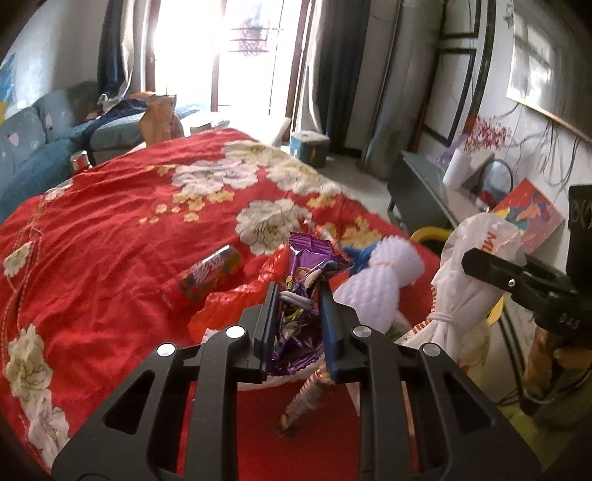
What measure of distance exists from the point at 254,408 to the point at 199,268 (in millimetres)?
142

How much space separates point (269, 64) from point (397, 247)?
2.307m

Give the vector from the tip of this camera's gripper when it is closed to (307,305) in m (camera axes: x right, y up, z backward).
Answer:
(0.005, 0.003, 0.030)

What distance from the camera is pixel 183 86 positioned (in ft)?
5.981

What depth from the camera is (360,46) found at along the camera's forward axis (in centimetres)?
133.6

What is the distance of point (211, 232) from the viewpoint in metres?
0.280

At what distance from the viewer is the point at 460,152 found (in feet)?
2.696

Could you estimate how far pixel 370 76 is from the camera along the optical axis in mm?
1536

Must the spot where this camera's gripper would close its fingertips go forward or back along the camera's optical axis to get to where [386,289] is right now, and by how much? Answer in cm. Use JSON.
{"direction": "forward", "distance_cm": 2.8}

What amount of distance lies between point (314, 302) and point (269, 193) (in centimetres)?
27.5

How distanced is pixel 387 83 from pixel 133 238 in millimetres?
1867

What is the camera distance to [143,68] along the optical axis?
4.967 ft

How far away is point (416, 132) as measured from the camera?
62.31 inches

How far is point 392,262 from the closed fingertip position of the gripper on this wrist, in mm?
97

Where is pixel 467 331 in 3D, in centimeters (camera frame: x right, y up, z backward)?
(11.6, -6.5, -11.1)

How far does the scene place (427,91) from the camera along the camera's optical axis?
4.444 ft

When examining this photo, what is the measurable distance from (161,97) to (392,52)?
5.289 ft

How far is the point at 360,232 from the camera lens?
0.322 metres

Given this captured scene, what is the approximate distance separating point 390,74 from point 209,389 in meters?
1.935

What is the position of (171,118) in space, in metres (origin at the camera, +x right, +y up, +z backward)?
(-0.508, 0.478, -0.745)

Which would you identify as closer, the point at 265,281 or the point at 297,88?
the point at 265,281

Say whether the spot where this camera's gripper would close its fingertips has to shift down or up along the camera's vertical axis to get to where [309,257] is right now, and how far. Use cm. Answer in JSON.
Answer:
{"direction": "up", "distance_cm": 2.3}

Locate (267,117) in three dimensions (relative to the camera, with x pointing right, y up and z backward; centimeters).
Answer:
(-19.9, 82.5, -142.9)

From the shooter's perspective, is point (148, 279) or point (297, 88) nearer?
point (148, 279)

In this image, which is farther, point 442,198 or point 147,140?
point 442,198

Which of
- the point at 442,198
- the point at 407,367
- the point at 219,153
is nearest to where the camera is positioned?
the point at 407,367

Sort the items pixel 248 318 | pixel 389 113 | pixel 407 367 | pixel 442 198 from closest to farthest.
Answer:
pixel 407 367 → pixel 248 318 → pixel 442 198 → pixel 389 113
